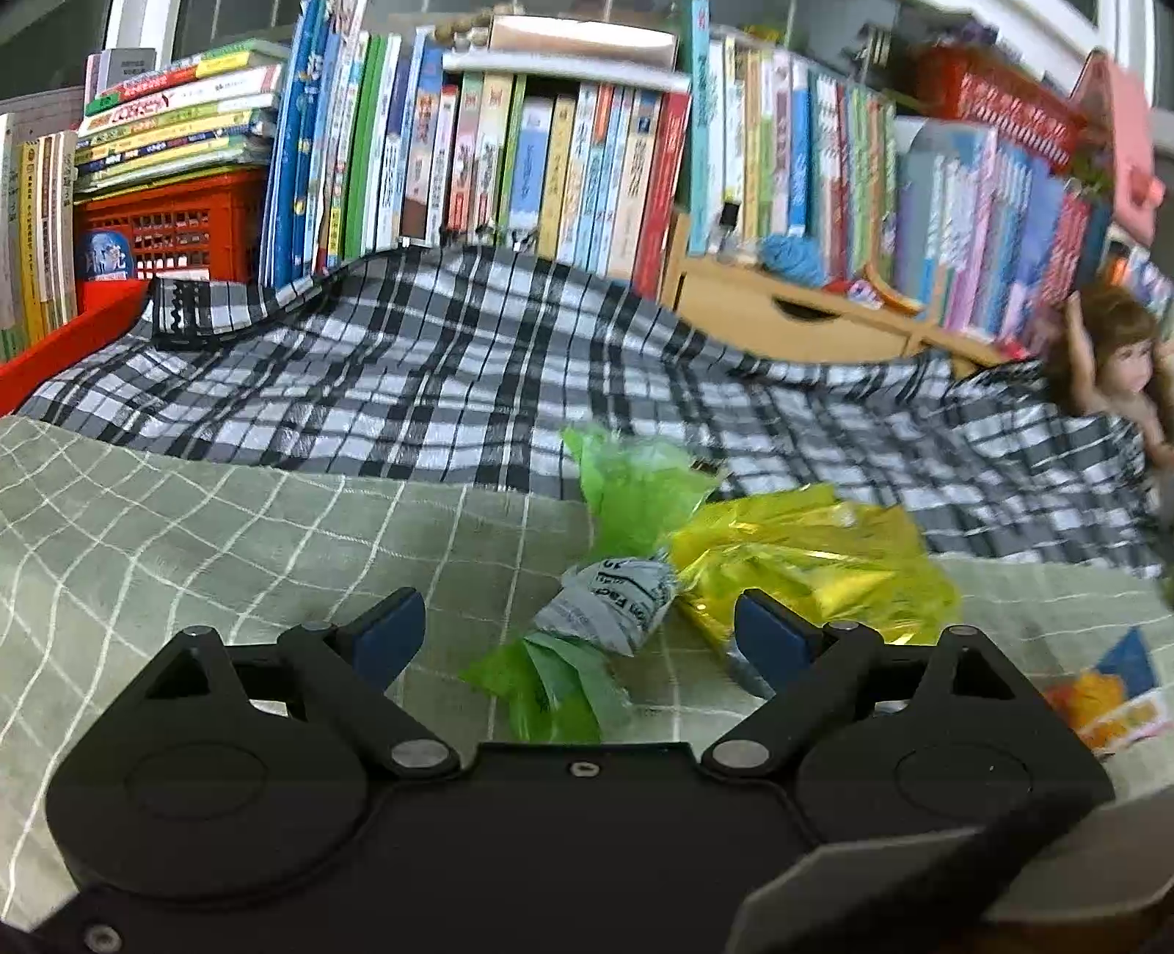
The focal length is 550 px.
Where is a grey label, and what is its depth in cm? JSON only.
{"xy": [602, 610], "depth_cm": 15.8}
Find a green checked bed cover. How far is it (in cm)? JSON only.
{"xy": [221, 544], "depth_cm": 19.1}
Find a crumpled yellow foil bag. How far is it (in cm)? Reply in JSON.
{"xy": [800, 558], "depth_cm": 18.9}
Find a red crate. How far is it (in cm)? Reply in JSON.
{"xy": [169, 228], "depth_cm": 35.5}
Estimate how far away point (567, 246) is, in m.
0.460
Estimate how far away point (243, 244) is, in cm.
38.5
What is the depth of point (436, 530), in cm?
22.9
